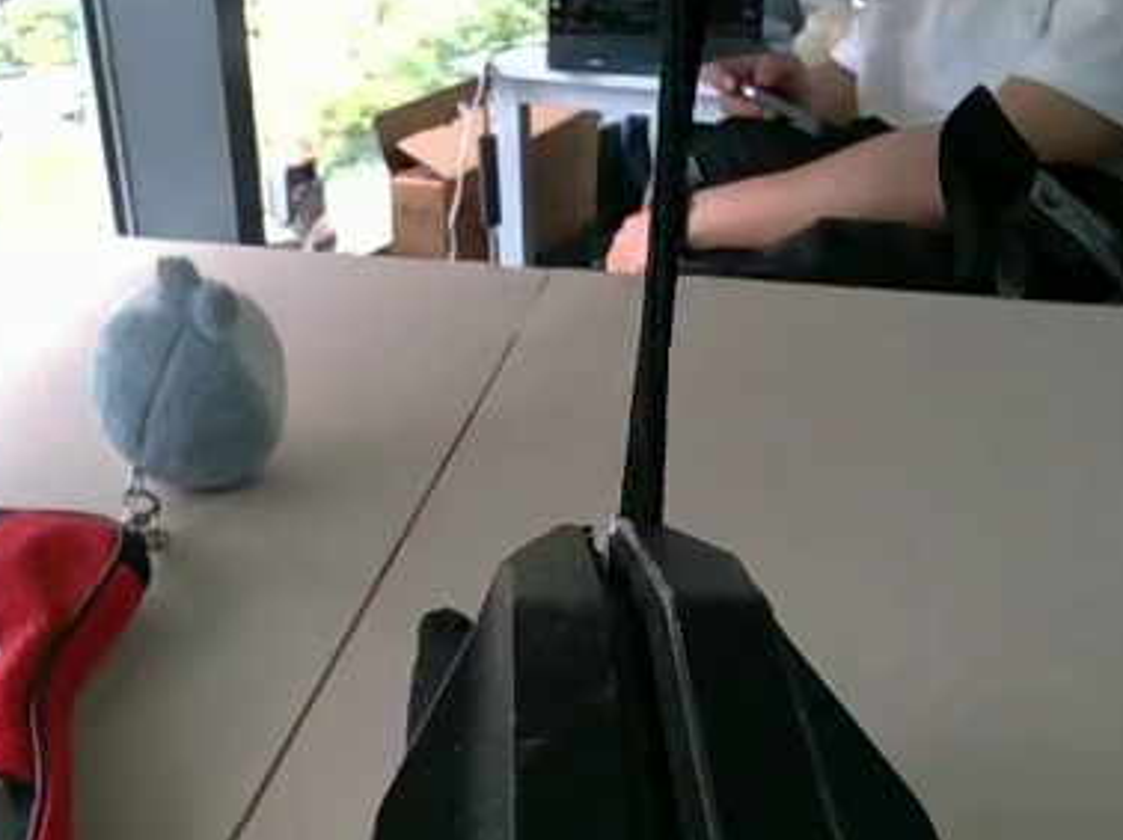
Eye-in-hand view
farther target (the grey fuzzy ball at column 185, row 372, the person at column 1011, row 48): the person
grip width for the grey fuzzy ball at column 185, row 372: 6.9 centimeters
